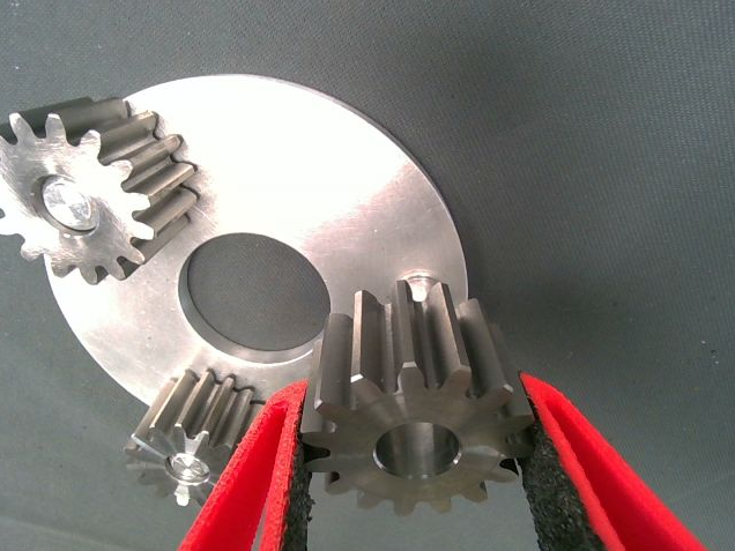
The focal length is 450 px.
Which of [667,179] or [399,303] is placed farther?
[667,179]

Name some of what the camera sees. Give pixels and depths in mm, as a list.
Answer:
- planetary gear (411, 409): 74 mm

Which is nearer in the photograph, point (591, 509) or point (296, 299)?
point (591, 509)

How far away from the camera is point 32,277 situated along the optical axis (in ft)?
0.497

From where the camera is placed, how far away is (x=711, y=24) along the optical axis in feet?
0.348

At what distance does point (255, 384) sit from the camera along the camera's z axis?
0.158m

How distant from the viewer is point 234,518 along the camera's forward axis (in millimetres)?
66

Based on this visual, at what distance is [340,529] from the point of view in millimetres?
211

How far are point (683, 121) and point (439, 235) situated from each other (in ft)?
0.230

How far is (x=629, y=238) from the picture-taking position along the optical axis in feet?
0.433

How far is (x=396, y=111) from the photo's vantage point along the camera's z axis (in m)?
0.120

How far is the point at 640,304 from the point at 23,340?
0.219 metres

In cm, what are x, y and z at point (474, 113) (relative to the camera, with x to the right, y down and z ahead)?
(2.8, -4.3, 11.9)

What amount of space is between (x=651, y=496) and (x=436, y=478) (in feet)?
0.118

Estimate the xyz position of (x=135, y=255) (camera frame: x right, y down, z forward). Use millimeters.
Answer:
(-54, -5, 105)

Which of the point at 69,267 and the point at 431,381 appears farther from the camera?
the point at 69,267

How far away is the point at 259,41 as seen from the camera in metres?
0.114

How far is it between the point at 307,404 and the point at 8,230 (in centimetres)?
8.4
